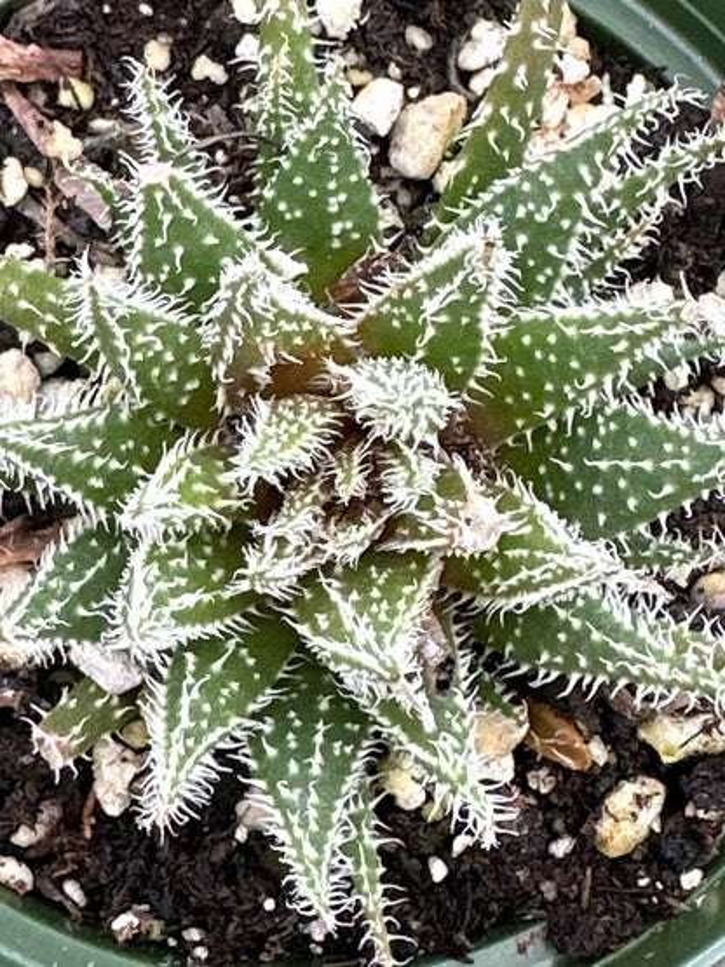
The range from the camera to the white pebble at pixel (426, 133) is 0.220 m.
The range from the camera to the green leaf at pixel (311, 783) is 0.195 m.
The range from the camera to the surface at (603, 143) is 0.187 m.
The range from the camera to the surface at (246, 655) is 0.194 m.
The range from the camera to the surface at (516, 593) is 0.185 m.
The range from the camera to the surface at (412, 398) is 0.177 m.
